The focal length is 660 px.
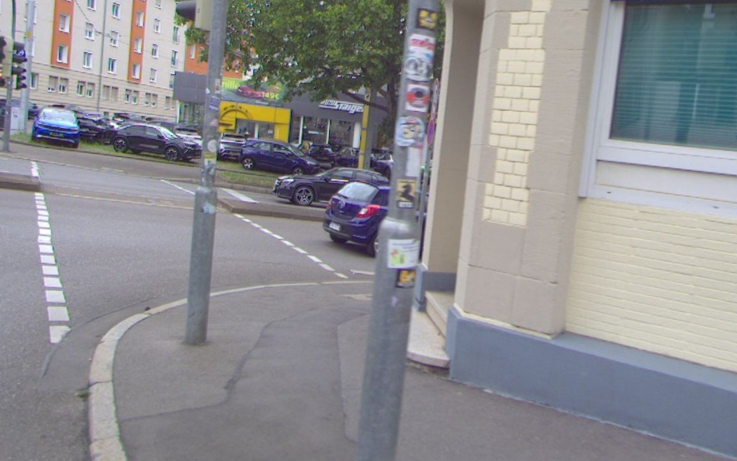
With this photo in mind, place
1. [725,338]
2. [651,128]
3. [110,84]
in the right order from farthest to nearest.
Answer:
[110,84]
[651,128]
[725,338]

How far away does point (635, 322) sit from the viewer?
387 cm

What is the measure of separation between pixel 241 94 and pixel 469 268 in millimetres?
42295

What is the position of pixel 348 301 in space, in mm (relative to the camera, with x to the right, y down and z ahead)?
(-233, 863, 8533)

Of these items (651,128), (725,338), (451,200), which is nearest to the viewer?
(725,338)

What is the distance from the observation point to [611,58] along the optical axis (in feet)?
12.9

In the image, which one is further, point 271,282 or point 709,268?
point 271,282

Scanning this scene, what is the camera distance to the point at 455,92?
219 inches

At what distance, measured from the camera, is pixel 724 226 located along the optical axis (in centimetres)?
354

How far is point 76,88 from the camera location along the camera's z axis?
66405 mm

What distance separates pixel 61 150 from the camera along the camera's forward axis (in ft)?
100

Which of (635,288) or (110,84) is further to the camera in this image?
(110,84)

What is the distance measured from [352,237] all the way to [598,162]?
9.31 metres

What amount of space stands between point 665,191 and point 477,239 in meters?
1.22

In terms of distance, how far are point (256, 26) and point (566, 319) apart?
25.9 m

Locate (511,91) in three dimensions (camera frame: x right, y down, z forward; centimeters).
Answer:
(92, -86, 414)

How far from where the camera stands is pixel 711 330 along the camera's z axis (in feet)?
11.8

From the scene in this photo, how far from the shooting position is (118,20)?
70889 millimetres

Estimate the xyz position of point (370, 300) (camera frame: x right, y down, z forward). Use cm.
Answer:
(4, 89, 889)

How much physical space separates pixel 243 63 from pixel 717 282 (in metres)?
26.5

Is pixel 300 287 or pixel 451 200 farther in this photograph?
pixel 300 287

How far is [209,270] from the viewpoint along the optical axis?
5280 millimetres

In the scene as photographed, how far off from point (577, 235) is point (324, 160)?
33282mm
